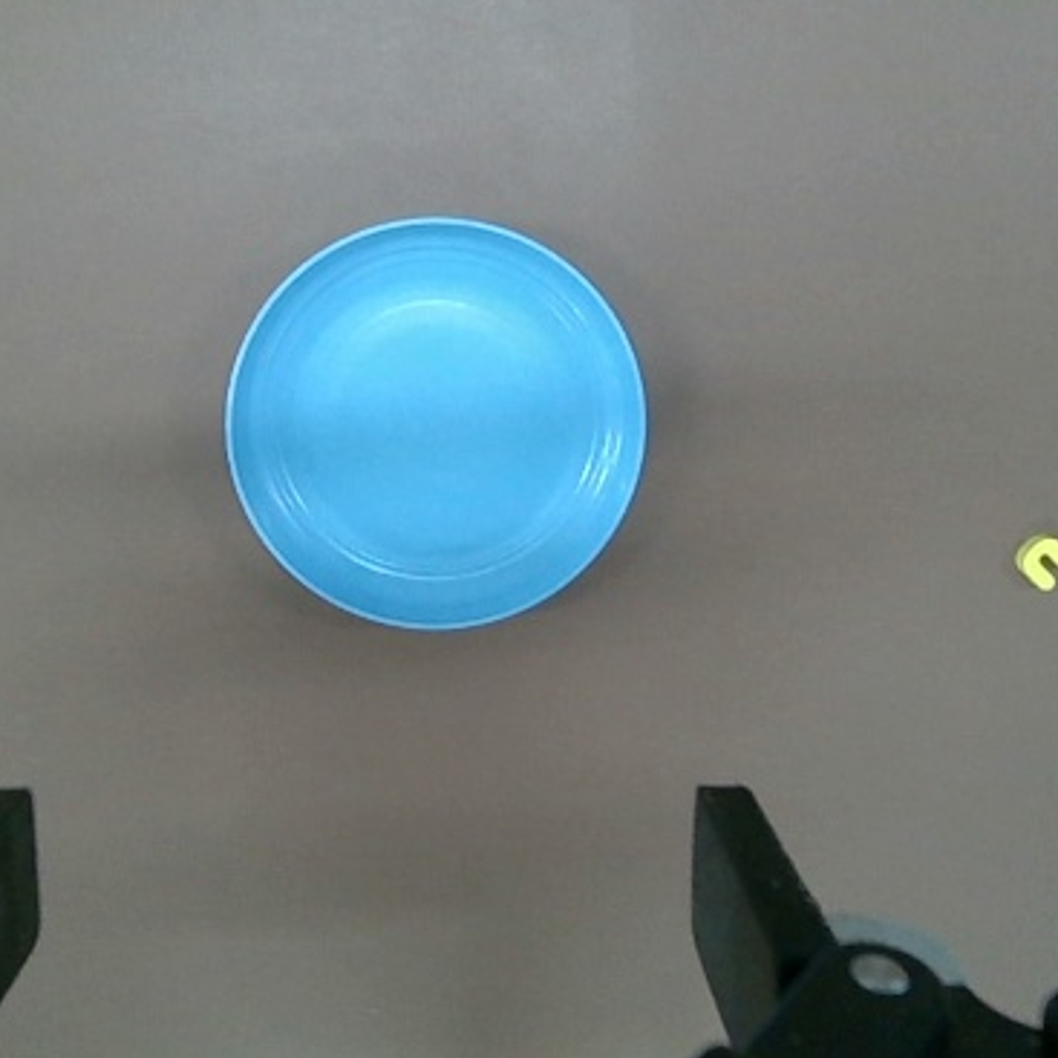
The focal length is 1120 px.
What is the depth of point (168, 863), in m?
0.585
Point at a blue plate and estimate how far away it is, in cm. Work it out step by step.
Position in the image: (433, 407)
Opposite edges: (226, 423), (644, 423)
Size in the image = 644 − 226 = 418 px
Actual size ≈ 19.7 cm
Depth = focal length × actual size ÷ size in the image = 1120 × 19.7 ÷ 418 = 52.8 cm
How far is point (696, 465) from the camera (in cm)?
55.6
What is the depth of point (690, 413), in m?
0.552
